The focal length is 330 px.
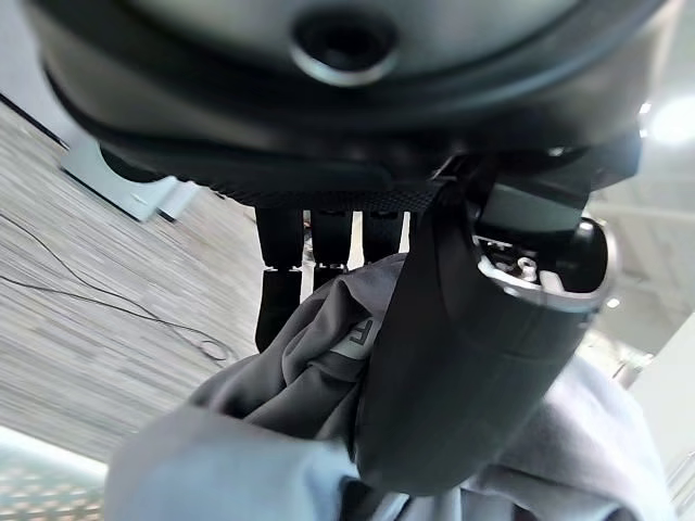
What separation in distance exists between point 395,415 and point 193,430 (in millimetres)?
52

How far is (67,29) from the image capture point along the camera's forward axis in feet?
0.136

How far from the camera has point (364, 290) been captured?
89mm

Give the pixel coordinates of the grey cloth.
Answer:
(293, 401)

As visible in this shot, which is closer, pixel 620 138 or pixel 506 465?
pixel 620 138

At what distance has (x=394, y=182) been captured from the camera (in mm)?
61

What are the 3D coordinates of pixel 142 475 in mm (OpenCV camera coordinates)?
(-55, 50, 81)

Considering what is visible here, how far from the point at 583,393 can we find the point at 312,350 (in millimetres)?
74

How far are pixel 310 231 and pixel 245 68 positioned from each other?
0.100 m

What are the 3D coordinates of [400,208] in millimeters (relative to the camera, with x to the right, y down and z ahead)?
(12, -22, 109)

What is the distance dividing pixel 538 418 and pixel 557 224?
50 millimetres

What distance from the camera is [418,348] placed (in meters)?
0.065

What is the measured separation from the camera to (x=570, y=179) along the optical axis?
5.6 centimetres

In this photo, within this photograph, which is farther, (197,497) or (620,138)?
(197,497)

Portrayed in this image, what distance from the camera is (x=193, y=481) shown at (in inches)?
3.05

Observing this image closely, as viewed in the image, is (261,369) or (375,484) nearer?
(375,484)

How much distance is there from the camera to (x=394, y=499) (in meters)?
0.083

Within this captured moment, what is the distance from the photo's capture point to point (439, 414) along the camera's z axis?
0.065 meters
